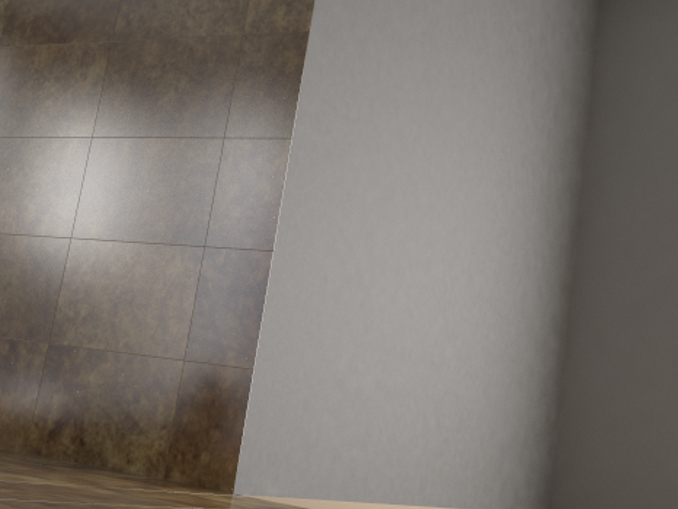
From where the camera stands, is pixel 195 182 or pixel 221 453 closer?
pixel 221 453

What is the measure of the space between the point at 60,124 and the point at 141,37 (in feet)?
1.45

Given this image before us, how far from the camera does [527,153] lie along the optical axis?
17.7 ft

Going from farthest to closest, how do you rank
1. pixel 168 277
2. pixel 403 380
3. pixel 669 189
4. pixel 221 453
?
pixel 669 189 > pixel 403 380 > pixel 168 277 > pixel 221 453

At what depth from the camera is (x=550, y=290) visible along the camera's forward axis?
18.5ft

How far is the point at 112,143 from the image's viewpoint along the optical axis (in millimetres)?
4344

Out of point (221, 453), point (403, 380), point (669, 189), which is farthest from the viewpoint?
point (669, 189)

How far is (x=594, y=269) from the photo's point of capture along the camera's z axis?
5.81 m

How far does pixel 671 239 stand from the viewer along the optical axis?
5.63 m

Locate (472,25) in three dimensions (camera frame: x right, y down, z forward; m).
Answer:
(0.53, -0.91, 4.91)

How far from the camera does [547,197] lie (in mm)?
5578

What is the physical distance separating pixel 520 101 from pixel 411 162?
956 mm

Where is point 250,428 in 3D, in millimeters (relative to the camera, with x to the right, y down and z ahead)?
(-259, 505, 3845)

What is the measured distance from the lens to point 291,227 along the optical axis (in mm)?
3957

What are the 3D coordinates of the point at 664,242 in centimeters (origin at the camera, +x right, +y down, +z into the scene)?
(146, -6, 565)

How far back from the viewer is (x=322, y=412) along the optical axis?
416cm

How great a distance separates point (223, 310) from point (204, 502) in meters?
0.81

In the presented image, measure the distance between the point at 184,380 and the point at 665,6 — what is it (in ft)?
10.4

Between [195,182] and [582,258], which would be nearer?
[195,182]

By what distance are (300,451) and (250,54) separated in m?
1.28

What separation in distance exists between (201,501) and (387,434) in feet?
4.31

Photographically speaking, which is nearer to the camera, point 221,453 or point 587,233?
point 221,453

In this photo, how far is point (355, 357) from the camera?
431cm
